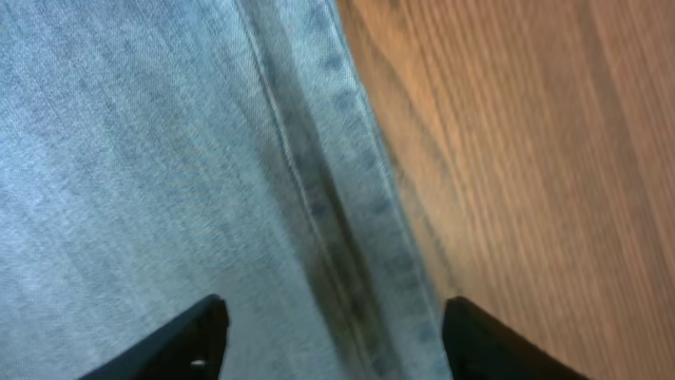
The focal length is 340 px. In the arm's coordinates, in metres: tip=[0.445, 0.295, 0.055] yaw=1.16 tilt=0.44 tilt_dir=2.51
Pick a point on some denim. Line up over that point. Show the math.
Denim: at (197, 181)
Where the gripper would land: (321, 265)
Error right in the image ≈ -0.055 m
Error up in the image ≈ 0.038 m
Image right, in the arm's axes = (cos(yaw), sin(yaw)) = (cos(1.16), sin(1.16)) = (0.399, 0.917)
Image up, in the arm's axes = (-sin(yaw), cos(yaw)) = (-0.917, 0.399)
Move = error right × image right + error up × image up = -0.055 × (0.399, 0.917) + 0.038 × (-0.917, 0.399) = (-0.057, -0.035) m
New position = tip + move = (0.445, 0.295) + (-0.057, -0.035) = (0.388, 0.260) m
Distance to move = √((-0.057)² + (-0.035)²) = 0.067 m
Lined up already (within 0.02 m)? 0.067 ≥ 0.02, so no
